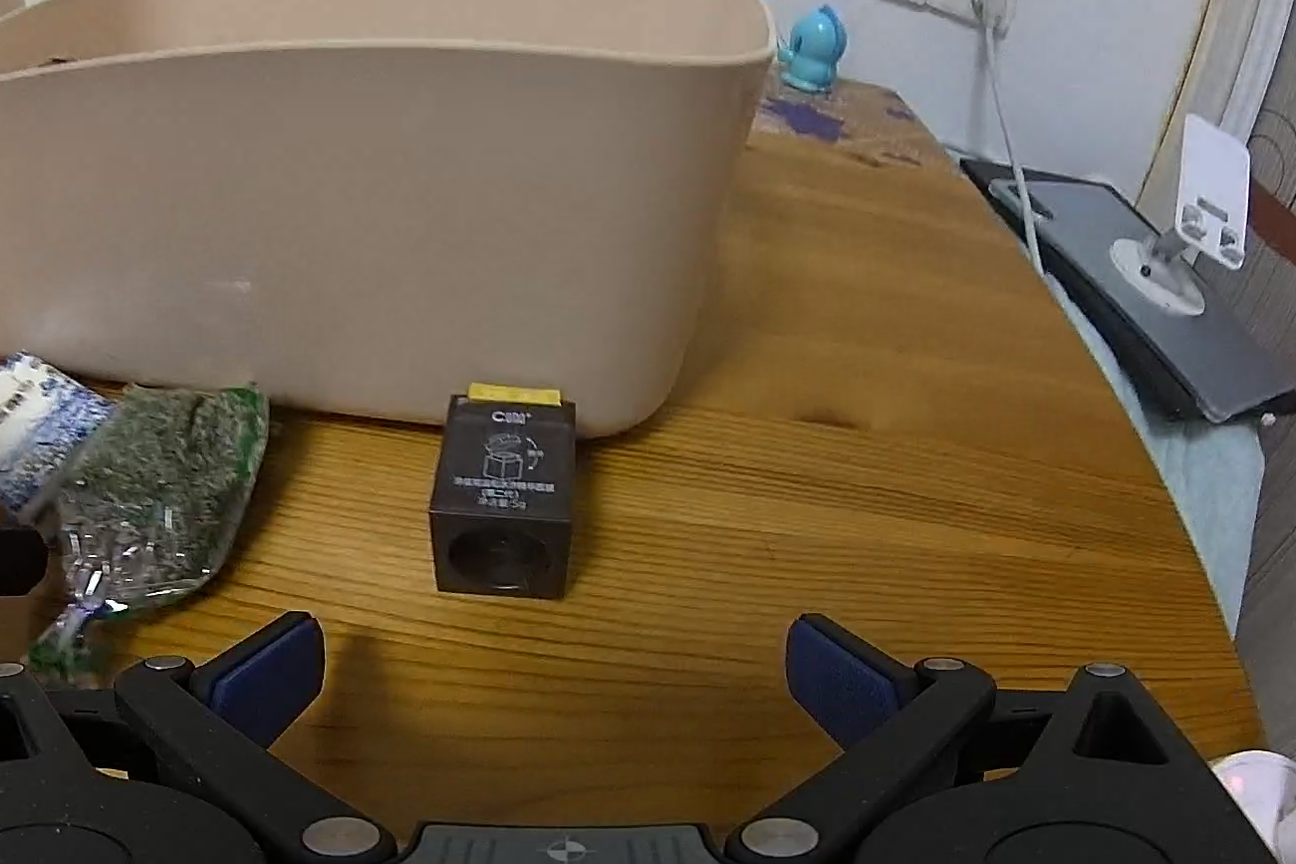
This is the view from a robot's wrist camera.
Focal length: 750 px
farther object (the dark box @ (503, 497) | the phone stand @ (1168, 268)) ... the phone stand
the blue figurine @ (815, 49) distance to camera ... 49.4 cm
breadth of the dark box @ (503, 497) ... 3.2 cm
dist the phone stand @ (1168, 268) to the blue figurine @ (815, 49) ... 35.1 cm
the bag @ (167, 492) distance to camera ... 16.6 cm
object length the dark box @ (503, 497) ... 5.3 cm
